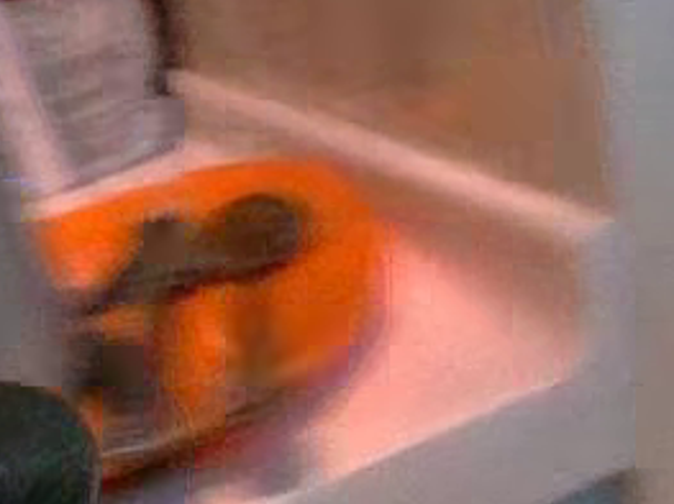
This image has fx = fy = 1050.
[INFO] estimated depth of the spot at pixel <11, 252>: 27.6 cm.
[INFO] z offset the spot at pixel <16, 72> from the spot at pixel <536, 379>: 27.5 cm.
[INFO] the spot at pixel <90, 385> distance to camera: 29.1 cm.
